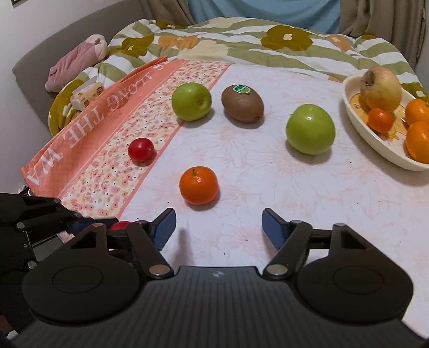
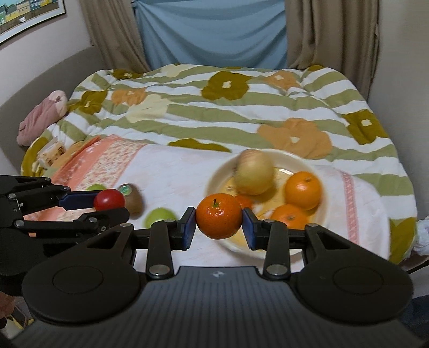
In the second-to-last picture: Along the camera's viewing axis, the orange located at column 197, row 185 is 17.9 centimeters out.
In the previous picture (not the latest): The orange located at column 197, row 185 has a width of 3.7 centimeters.
